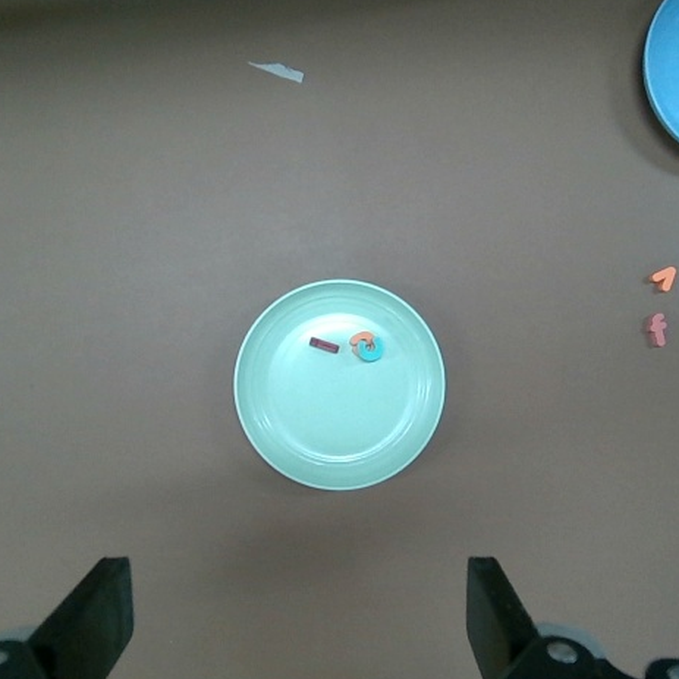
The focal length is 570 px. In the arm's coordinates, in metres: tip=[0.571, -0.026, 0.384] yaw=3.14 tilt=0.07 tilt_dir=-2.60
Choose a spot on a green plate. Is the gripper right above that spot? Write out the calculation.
Green plate: at (302, 421)
Going straight down, the gripper lands at: (303, 398)
Error right in the image ≈ -0.001 m
Error up in the image ≈ -0.022 m
Image right, in the arm's axes = (cos(yaw), sin(yaw)) = (cos(3.14), sin(3.14)) = (-1.000, 0.002)
Image up, in the arm's axes = (-sin(yaw), cos(yaw)) = (-0.002, -1.000)
Move = error right × image right + error up × image up = -0.001 × (-1.000, 0.002) + (-0.022) × (-0.002, -1.000) = (0.001, 0.022) m
Target = tip + move = (0.571, -0.026) + (0.001, 0.022) = (0.572, -0.004) m
Length of the move = √(0.001² + 0.022²) = 0.022 m
Lined up (within 0.02 m)? 0.022 ≥ 0.02, so no
